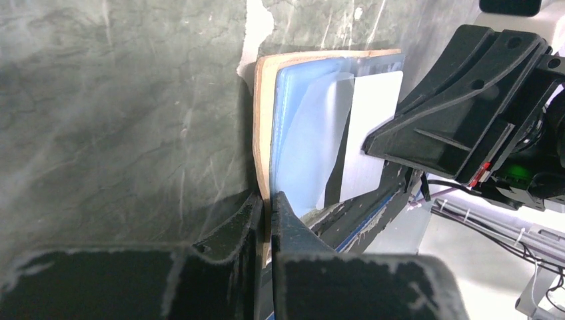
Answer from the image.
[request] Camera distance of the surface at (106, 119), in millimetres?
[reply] Roughly 83 millimetres
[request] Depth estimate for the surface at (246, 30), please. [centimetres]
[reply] Roughly 11.0 centimetres
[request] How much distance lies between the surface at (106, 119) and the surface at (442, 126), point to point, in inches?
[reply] Roughly 7.7 inches
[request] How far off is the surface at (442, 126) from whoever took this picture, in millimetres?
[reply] Roughly 195 millimetres
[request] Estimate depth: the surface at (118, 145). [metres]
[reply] Roughly 0.089 metres
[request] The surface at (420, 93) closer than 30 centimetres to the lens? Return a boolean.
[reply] True
